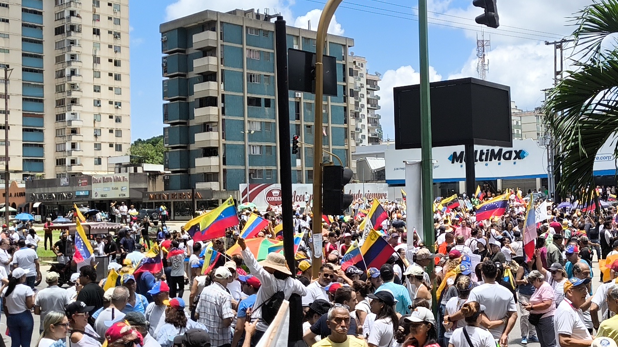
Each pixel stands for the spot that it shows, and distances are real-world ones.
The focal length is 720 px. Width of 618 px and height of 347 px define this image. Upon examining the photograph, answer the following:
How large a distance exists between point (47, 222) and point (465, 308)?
117 feet

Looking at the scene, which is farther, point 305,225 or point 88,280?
point 305,225

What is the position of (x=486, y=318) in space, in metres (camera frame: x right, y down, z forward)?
(1.90, 1.56, 7.75)

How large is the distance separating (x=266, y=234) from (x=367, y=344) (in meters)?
18.7

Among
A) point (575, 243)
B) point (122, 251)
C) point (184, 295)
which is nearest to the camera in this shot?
point (575, 243)

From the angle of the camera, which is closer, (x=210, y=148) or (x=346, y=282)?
(x=346, y=282)

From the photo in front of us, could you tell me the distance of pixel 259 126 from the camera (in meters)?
71.2

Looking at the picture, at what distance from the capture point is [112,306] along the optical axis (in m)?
7.50

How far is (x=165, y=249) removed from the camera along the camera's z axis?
18.6 metres

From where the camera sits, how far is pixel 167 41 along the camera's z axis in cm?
7061

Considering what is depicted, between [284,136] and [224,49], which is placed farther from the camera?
[224,49]

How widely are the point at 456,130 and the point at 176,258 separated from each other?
10401 mm

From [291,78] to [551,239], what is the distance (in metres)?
9.37

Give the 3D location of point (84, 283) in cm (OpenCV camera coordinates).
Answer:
(-302, 149, 970)

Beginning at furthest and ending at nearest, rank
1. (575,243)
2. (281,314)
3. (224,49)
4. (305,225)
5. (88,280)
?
(224,49) → (305,225) → (575,243) → (88,280) → (281,314)

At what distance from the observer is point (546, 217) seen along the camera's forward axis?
23983 mm

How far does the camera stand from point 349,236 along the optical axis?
721 inches

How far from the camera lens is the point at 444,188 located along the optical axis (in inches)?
2641

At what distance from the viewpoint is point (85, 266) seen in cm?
967

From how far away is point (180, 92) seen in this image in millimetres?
70621

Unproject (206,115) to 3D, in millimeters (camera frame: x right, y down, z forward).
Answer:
(-9812, -5594, 68323)

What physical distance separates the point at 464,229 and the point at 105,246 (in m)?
11.6

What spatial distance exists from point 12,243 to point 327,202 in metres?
15.6
